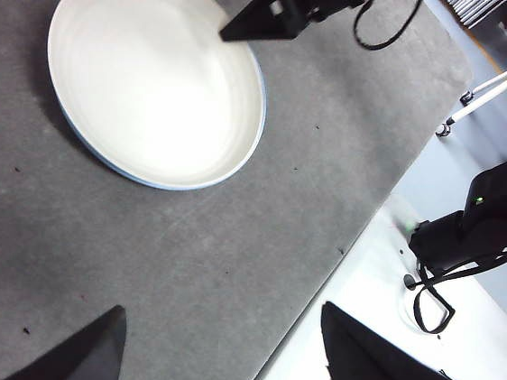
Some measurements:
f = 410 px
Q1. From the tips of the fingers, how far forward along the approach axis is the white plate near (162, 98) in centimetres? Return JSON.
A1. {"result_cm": 31.7}

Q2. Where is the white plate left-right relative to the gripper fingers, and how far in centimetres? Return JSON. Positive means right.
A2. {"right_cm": -6.3}

